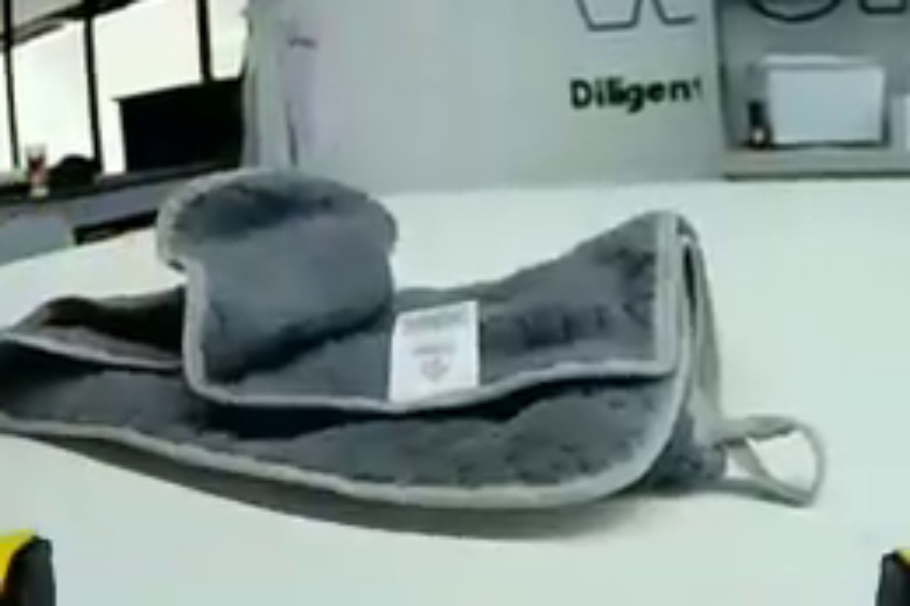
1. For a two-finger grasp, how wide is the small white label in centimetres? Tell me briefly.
3.1 centimetres wide.
